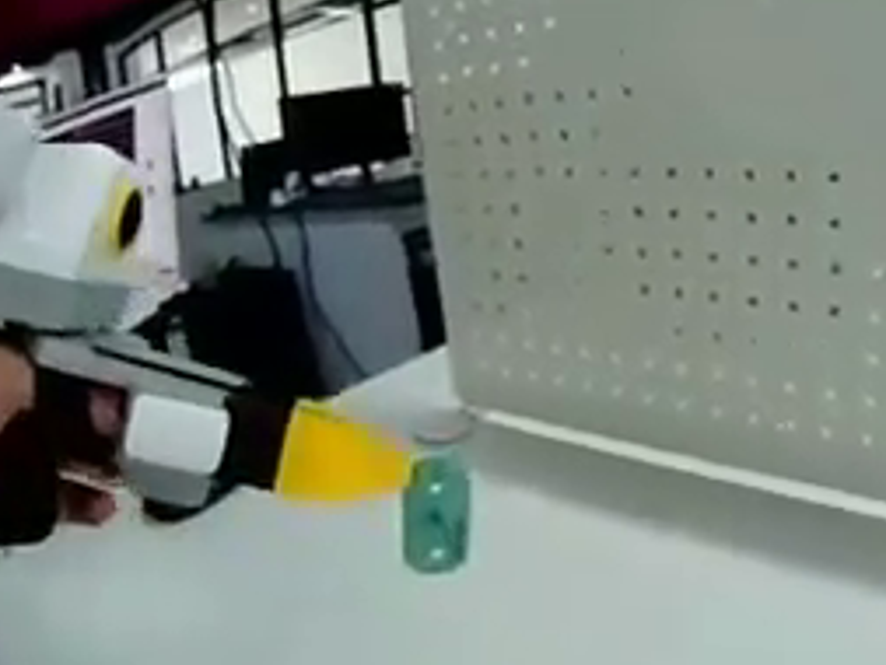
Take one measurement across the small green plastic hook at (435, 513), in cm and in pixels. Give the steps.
Actual size ~ 4.1 cm
Endpoints: (435, 453), (435, 572)
Apparent size = 572 - 453 = 119 px
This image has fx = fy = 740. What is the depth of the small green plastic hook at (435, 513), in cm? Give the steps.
Distance from the camera = focal length * actual size / apparent size = 740 * 4.1 / 119 = 25.5 cm
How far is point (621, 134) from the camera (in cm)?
44.4
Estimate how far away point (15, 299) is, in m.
0.188
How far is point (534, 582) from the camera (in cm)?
40.9
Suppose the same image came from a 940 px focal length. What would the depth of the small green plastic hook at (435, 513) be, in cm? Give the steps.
Distance from the camera = focal length * actual size / apparent size = 940 * 4.1 / 119 = 32.4 cm
